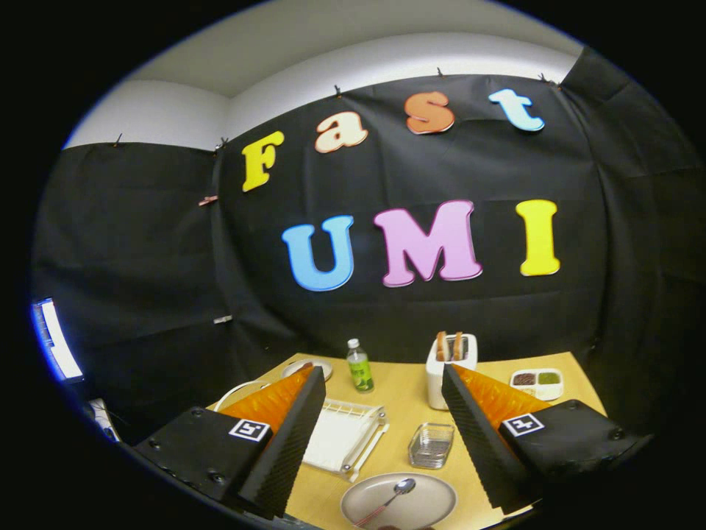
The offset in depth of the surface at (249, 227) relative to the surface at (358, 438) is 67.8 cm.
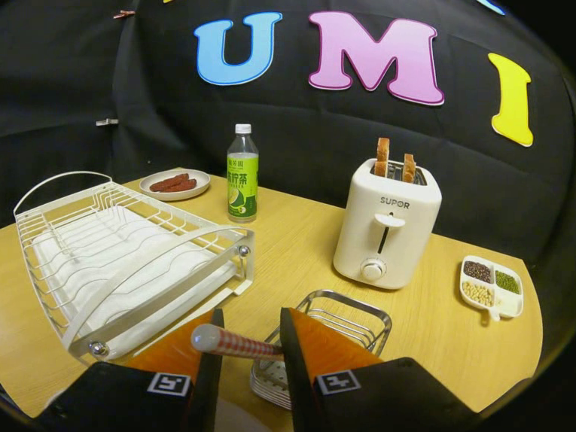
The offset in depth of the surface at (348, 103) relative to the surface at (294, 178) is -14.2 cm.
